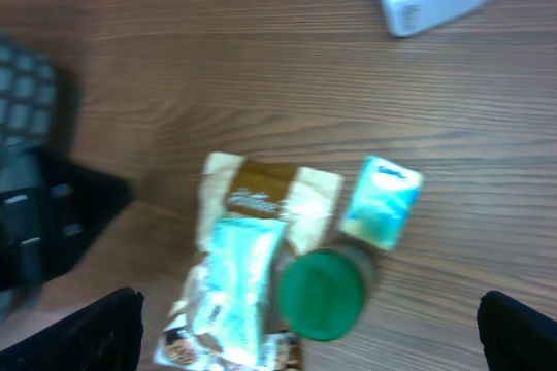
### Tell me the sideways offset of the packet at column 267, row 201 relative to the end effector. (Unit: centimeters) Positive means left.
5.1

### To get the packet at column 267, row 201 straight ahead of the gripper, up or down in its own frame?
down

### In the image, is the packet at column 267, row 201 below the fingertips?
no

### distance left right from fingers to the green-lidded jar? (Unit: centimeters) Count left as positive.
-0.4

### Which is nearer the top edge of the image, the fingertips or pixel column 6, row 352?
the fingertips

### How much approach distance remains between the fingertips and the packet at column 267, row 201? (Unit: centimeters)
21.8

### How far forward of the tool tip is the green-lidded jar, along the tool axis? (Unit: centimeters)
12.1

